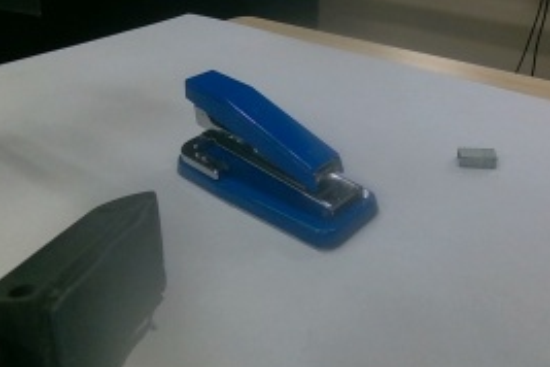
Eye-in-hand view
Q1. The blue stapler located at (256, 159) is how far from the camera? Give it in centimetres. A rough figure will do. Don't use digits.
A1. twenty-six centimetres

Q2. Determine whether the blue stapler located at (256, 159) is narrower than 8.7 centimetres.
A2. yep

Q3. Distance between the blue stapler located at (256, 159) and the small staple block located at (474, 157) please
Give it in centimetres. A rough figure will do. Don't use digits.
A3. fourteen centimetres

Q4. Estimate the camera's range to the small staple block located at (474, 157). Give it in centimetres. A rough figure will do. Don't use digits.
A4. twenty-nine centimetres

